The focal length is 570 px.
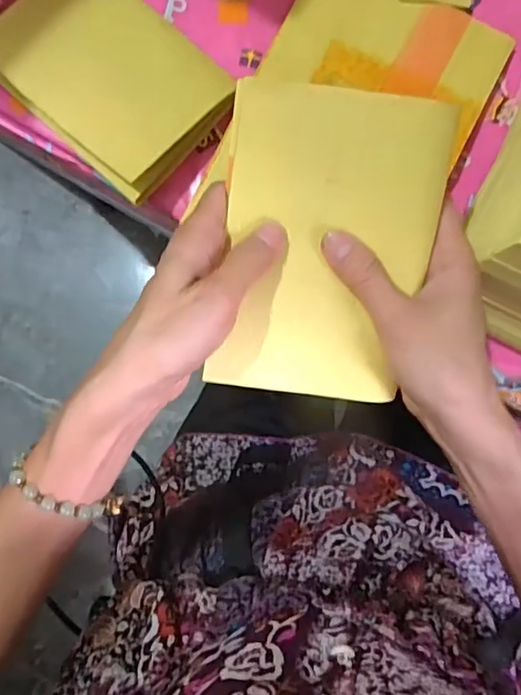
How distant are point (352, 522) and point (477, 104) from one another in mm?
344

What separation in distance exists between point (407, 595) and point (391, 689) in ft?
0.528

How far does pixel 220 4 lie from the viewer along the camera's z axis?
43.9 cm

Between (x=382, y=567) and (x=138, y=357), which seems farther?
(x=382, y=567)

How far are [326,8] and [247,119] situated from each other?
7.58 inches

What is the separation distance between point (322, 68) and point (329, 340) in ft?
0.720

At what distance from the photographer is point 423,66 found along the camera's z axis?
42.6cm

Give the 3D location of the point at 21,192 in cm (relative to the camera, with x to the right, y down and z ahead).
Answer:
(-50.5, -32.7, 118.3)

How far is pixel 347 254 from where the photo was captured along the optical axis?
0.299 m

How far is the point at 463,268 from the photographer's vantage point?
0.300 metres

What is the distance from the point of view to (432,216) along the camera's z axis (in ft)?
1.001

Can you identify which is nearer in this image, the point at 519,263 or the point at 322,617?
the point at 519,263

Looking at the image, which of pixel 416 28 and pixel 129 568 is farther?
pixel 129 568

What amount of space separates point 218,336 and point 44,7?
306 millimetres

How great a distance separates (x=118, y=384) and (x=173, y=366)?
28 mm

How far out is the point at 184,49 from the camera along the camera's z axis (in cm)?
42.7

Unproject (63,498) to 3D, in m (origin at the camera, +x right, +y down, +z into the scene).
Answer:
(-0.103, 0.078, 0.294)

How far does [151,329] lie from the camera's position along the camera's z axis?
267 mm

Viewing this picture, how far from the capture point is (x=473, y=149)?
17.28 inches

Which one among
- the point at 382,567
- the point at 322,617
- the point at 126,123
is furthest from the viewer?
the point at 382,567

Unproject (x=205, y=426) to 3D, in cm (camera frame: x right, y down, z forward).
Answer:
(-6.3, 8.9, 64.5)

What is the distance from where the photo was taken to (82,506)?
11.98 inches

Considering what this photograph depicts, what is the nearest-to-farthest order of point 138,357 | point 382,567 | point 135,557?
point 138,357, point 382,567, point 135,557
